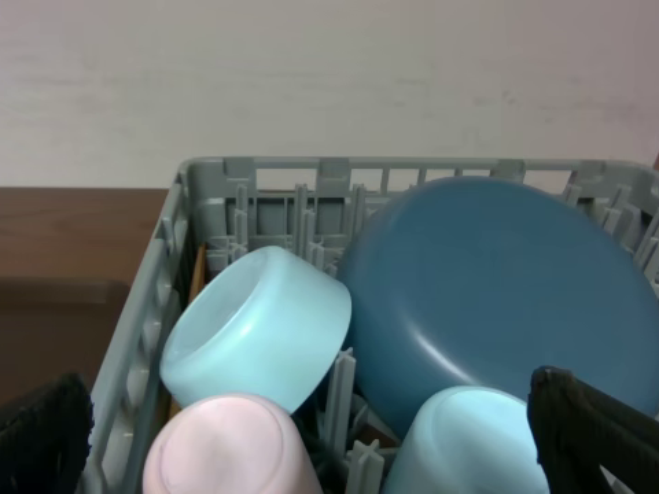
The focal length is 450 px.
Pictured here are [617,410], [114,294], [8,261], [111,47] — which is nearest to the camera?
[617,410]

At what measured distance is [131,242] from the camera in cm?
47.1

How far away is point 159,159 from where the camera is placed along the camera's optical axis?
58.3 centimetres

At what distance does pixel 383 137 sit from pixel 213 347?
0.47 m

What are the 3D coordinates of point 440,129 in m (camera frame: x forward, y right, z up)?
(0.608, 0.148, 0.158)

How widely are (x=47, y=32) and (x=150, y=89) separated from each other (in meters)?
0.13

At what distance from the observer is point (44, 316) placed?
13.82 inches

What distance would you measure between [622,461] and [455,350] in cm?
15.4

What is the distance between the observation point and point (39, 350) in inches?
12.60

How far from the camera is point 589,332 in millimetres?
236

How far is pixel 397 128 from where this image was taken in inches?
23.65

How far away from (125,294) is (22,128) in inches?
12.97

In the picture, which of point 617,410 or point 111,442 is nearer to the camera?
point 617,410

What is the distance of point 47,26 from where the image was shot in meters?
0.49

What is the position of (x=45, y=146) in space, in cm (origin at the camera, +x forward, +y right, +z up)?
(55.3, -37.0, 13.2)

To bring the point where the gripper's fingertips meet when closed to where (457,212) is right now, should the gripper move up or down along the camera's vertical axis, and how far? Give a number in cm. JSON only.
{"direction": "up", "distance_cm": 5.6}

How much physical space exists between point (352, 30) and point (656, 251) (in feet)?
1.32

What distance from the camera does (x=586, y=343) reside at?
0.762 ft

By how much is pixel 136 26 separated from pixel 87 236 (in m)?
0.25

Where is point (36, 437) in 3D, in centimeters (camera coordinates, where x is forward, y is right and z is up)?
(7.4, -5.1, -3.3)

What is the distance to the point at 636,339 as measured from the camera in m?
0.24

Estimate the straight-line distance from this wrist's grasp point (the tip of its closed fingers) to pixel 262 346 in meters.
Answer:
0.11

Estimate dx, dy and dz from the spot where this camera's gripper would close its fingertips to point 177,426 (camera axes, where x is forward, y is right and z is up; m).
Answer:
(0.069, -0.050, -0.033)

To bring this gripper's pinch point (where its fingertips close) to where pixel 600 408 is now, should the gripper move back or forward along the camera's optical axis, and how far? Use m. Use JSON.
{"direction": "back", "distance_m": 0.017}

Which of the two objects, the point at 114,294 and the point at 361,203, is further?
the point at 361,203

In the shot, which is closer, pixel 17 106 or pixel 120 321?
pixel 120 321

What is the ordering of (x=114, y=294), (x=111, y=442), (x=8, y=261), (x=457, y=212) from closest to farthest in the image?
(x=111, y=442) < (x=457, y=212) < (x=114, y=294) < (x=8, y=261)
